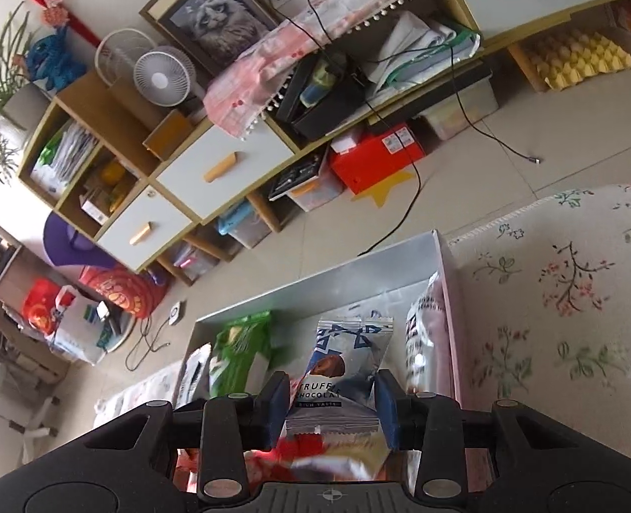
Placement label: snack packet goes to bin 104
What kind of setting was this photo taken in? A cluttered room in a home
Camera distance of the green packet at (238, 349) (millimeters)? 289 millimeters
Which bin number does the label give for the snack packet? The label says the snack packet goes to bin 104.
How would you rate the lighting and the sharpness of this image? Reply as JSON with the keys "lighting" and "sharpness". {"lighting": "bright", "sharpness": "slightly soft"}
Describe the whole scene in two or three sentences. A dark two-fingered gripper holds a blue and white snack packet over an open box containing other colourful packets. Behind it is a tiled floor and a low wooden cabinet with white drawers, with fans, a framed picture and assorted household items on and around it. The view is tilted, and a floral-patterned cloth covers the surface at the right.
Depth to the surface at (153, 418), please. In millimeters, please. 76 millimeters
